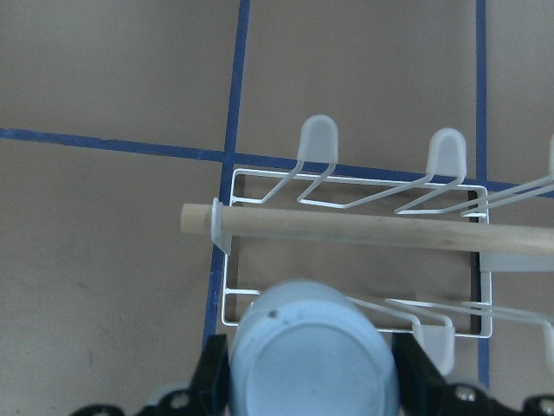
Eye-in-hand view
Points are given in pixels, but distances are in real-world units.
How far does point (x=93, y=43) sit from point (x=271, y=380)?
0.360 m.
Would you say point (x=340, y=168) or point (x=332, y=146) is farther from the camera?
Point (x=340, y=168).
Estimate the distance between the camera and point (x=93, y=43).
0.373 m.
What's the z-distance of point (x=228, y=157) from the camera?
0.363 m.
